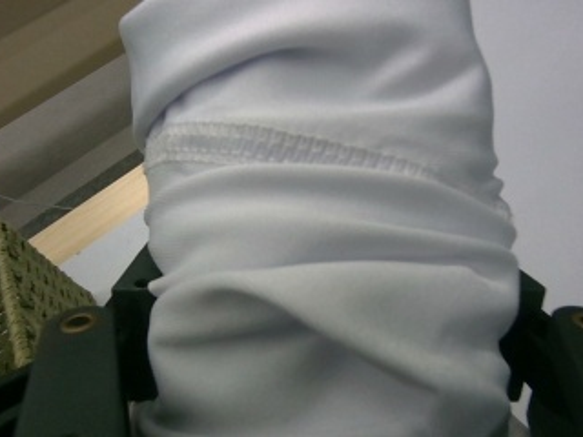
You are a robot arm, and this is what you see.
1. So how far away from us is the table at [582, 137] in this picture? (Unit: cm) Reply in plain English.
The camera sees the table at [582, 137] at a depth of 34.8 centimetres.
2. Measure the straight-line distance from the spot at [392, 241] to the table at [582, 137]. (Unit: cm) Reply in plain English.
The segment joining the spot at [392, 241] and the table at [582, 137] has a length of 37.8 centimetres.
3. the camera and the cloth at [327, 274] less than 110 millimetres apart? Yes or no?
Yes.
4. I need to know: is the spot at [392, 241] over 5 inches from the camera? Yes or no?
No.
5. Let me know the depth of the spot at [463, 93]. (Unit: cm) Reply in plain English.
The spot at [463, 93] appears at a camera distance of 6.7 centimetres.
